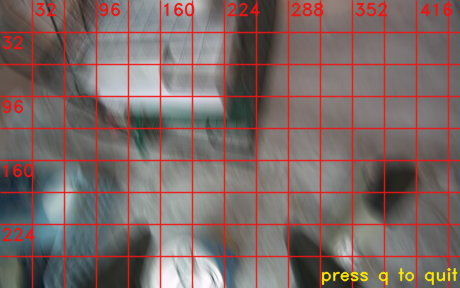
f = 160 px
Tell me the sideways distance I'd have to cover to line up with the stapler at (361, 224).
Right by 165 millimeters.
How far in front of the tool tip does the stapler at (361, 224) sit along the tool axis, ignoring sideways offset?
Roughly 68 millimeters.
